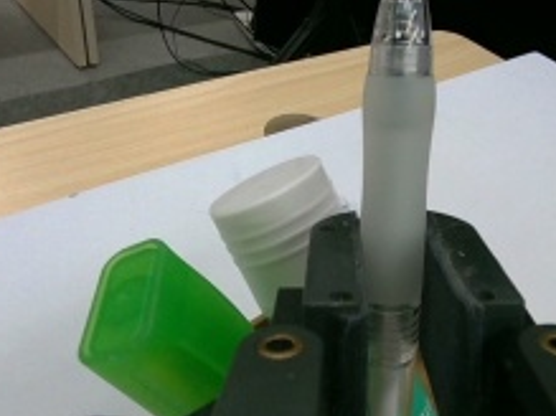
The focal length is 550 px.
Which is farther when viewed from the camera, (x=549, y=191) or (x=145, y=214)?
(x=549, y=191)

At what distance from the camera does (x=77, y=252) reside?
24.7 centimetres

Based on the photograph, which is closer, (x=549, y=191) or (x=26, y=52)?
(x=549, y=191)

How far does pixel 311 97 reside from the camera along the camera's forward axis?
408 millimetres

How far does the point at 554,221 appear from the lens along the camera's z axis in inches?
11.65

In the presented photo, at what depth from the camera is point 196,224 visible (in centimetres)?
26.7

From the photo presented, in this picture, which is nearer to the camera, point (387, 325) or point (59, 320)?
point (387, 325)

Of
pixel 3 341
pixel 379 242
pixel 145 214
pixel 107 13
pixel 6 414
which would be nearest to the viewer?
pixel 379 242

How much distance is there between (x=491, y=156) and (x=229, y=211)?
0.29 metres

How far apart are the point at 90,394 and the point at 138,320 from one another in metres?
0.13

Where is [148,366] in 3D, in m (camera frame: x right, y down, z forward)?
(-0.020, 0.025, 0.087)

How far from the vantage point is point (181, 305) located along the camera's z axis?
92mm

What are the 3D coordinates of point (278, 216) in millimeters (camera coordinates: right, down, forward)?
(0, 1, 89)

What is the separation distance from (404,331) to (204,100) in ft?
1.06

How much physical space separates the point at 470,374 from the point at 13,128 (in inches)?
13.08

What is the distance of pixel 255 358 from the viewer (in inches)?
2.63

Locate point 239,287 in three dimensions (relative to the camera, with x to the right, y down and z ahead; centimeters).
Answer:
(-1.6, 3.5, 24.0)

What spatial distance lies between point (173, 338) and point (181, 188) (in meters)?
0.20

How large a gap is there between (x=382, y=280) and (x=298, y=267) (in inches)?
0.56

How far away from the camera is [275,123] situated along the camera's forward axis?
376mm

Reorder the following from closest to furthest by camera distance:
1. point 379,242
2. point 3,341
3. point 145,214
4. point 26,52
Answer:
1. point 379,242
2. point 3,341
3. point 145,214
4. point 26,52

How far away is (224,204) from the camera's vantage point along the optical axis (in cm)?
9.4

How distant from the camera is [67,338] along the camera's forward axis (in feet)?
0.70
